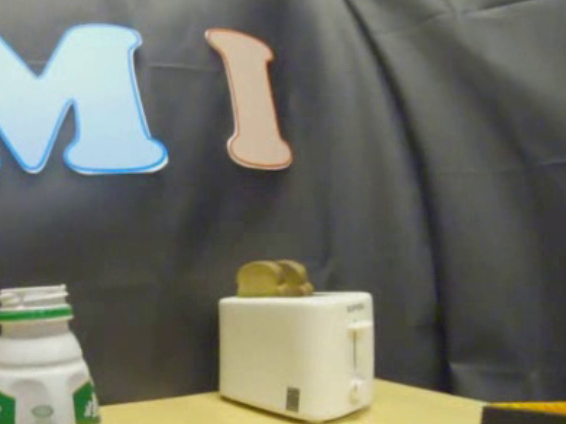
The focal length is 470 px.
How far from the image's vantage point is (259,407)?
0.627 m

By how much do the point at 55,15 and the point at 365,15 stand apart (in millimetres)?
763

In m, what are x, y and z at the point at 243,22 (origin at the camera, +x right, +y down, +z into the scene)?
(-0.033, -0.460, 0.951)

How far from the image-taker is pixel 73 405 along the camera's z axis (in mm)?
185

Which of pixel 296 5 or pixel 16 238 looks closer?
pixel 16 238

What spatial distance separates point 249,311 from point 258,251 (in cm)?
18.4

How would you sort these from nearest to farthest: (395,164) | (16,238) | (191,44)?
(16,238) < (191,44) < (395,164)

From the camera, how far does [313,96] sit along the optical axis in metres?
1.017

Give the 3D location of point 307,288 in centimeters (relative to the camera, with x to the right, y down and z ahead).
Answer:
(3.8, 12.1, 68.3)

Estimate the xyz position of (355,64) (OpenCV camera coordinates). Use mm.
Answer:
(216, -396, 1083)

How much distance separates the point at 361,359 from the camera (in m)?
0.611

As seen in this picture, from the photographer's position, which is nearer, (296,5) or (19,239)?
(19,239)

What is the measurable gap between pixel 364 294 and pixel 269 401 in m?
0.214

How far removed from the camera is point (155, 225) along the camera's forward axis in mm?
720

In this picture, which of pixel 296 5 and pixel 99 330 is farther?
pixel 296 5

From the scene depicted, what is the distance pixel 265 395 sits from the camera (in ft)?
2.042

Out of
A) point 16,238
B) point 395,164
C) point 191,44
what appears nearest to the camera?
point 16,238

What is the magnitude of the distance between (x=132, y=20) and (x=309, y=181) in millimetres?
475

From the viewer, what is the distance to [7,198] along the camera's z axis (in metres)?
0.586

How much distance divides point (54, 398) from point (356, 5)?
1.226m

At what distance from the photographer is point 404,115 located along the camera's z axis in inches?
42.20

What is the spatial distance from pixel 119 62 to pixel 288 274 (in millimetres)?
475

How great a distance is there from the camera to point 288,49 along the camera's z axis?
1.010 meters
